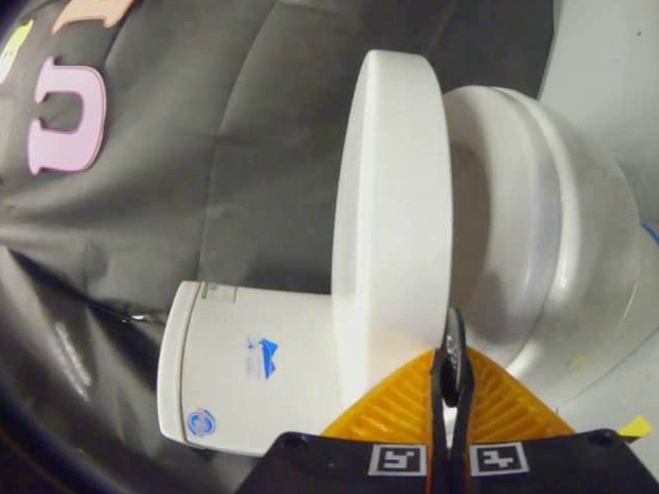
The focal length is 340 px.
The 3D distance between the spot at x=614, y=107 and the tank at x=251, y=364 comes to 64.2 cm.
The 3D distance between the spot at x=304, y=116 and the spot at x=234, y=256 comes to 32.7 cm.
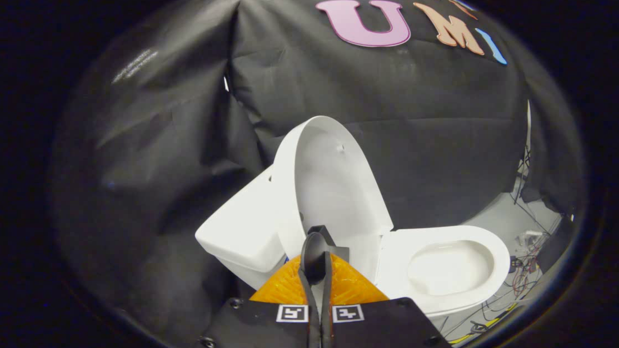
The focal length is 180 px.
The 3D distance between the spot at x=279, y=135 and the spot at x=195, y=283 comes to 54.8 cm.
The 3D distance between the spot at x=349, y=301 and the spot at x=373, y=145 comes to 52.7 cm.
